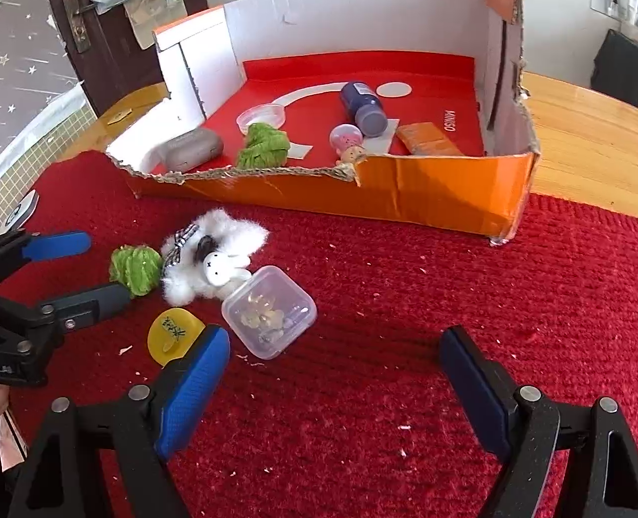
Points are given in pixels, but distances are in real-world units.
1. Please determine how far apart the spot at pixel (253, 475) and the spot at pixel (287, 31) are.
I'd say 0.354 m.
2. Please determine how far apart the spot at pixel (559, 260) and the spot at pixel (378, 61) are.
I'd say 0.237 m.
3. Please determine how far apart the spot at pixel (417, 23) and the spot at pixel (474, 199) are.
I'd say 0.198 m.
